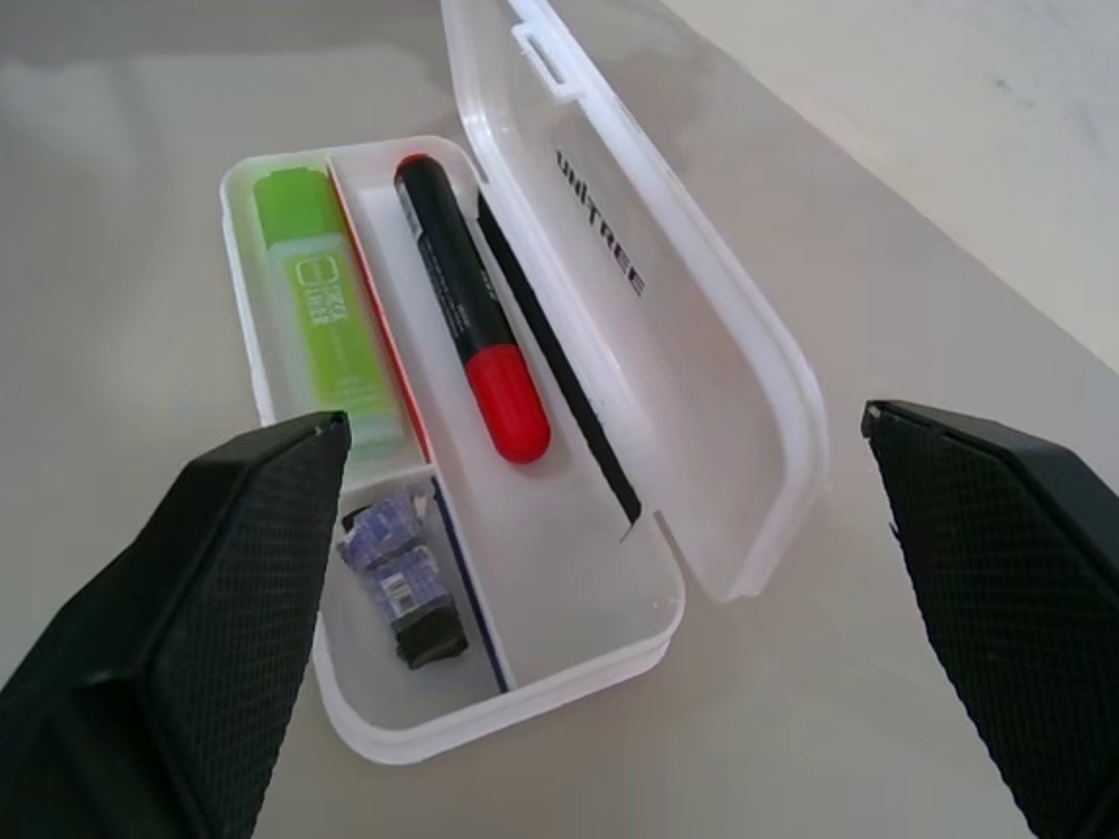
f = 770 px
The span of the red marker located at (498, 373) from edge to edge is 1.6cm.
